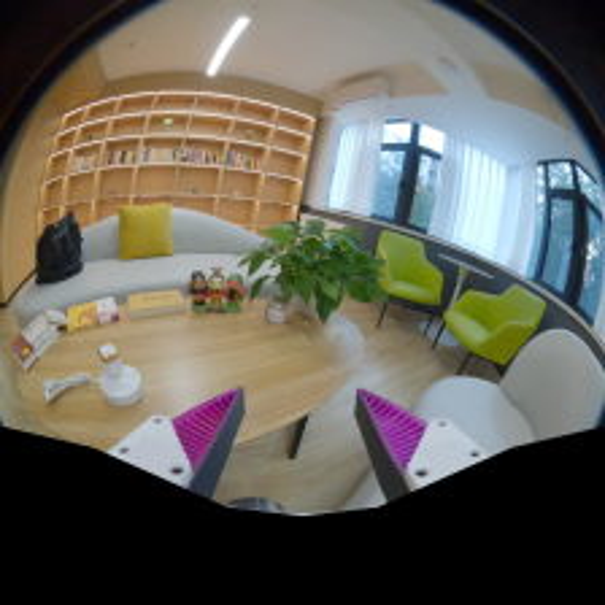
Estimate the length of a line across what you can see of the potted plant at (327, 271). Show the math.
Actual span ≈ 35.9 cm
Edges: (270, 227), (366, 301)
Apparent span = √((366 - 270)² + (301 - 227)²) = 121 px
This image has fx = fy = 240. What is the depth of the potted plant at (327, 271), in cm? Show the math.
Depth = focal length × actual span / apparent span = 240 × 35.9 / 121 = 71.2 cm
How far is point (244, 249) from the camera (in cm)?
171.5
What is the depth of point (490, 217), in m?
2.051
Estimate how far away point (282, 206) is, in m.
3.310
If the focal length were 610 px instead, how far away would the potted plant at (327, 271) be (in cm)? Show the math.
Depth = focal length × actual span / apparent span = 610 × 35.9 / 121 = 181.0 cm
